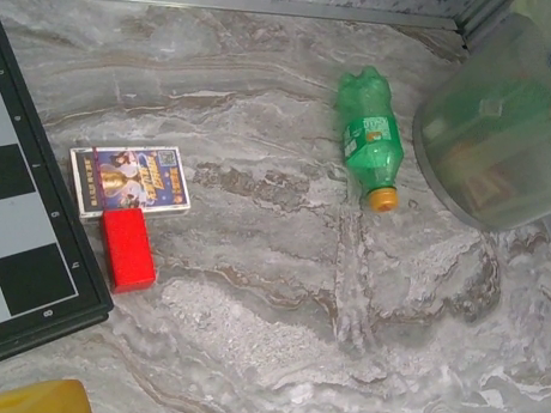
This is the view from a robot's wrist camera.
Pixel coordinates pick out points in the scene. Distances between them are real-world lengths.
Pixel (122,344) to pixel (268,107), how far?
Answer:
11.1 inches.
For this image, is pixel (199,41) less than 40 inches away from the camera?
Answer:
Yes.
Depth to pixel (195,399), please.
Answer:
14.6 inches.
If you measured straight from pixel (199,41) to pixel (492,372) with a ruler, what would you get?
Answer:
19.1 inches.
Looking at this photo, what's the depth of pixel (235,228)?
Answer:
17.4 inches.
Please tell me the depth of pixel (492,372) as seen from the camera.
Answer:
19.7 inches.
